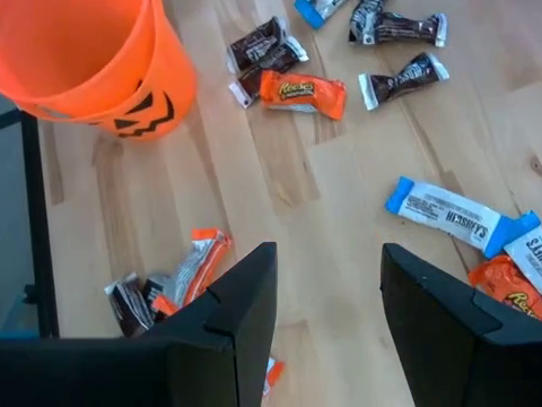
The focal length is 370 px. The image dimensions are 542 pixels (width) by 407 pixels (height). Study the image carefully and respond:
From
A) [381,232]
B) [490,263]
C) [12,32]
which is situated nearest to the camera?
[490,263]

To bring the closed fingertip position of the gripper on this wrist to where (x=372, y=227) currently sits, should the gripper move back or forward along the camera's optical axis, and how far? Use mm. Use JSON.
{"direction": "forward", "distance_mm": 192}

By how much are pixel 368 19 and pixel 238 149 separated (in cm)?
16.9

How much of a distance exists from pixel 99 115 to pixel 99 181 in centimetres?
11.0

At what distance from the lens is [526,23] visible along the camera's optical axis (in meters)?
0.300

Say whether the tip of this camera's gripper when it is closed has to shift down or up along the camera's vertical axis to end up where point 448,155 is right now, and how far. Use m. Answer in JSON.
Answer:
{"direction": "up", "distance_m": 0.058}

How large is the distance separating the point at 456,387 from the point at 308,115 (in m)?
0.300

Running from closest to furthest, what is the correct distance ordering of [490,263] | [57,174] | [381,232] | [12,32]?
[490,263], [381,232], [12,32], [57,174]

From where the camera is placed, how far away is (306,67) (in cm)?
35.2

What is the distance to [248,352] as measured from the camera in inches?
2.82

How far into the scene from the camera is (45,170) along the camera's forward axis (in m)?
0.414

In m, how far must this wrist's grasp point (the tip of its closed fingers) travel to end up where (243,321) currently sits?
0.048

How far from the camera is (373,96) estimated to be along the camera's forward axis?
311 mm

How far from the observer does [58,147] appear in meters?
0.416

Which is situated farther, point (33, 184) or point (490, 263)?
point (33, 184)

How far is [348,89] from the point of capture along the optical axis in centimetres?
33.4

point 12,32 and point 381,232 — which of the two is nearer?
point 381,232

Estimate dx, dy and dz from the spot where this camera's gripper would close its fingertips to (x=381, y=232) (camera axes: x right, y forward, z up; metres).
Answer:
(0.071, 0.189, -0.006)

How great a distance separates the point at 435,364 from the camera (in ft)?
0.230

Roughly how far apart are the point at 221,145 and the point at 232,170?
2.8 centimetres

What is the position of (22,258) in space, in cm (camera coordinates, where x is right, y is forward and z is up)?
(-93.1, 145.8, -20.6)

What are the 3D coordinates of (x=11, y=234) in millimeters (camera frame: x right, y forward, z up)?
(-1001, 1508, -120)

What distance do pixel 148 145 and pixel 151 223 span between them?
0.081 meters

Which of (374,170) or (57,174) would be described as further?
(57,174)

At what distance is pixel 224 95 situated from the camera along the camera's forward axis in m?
0.371

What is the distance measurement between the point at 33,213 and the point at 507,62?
1.581 ft

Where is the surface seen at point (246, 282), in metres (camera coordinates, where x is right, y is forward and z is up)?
(-0.005, 0.080, -0.017)
